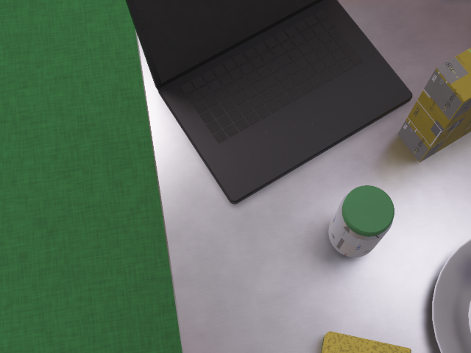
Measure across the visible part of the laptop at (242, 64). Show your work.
True span ~ 32.5 cm
Edge pixels: (169, 108), (342, 6)
Span in the image = sqrt((342 - 169)**2 + (108 - 6)**2) = 201 px
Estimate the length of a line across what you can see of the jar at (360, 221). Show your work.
True span ~ 6.7 cm
Edge pixels: (340, 204), (381, 238)
Span in the image = sqrt((381 - 340)**2 + (238 - 204)**2) = 53 px
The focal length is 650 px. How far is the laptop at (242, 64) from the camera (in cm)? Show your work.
Distance from the camera = focal length * true span / span in the image = 650 * 32.5 / 201 = 105.1 cm
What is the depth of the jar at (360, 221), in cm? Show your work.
Distance from the camera = focal length * true span / span in the image = 650 * 6.7 / 53 = 82.2 cm
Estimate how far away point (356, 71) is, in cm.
100.0
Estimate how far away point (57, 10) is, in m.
1.966
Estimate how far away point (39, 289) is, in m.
1.671
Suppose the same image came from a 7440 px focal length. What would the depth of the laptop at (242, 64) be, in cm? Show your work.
Distance from the camera = focal length * true span / span in the image = 7440 * 32.5 / 201 = 1203.0 cm
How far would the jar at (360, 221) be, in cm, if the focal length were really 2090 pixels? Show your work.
Distance from the camera = focal length * true span / span in the image = 2090 * 6.7 / 53 = 264.2 cm
